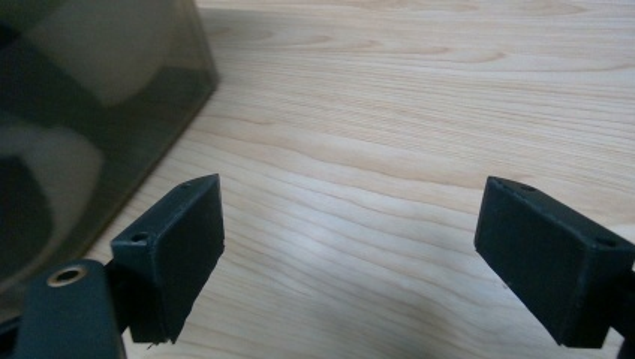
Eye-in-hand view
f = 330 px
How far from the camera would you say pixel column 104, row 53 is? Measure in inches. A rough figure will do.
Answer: About 6in
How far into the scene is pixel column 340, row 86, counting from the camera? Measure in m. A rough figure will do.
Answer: About 0.21m
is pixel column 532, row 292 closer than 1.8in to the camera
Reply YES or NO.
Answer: NO
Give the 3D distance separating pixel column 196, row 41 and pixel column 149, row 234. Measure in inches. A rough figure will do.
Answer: About 7in
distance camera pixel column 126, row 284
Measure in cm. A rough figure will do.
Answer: About 6cm
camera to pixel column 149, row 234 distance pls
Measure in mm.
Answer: About 64mm
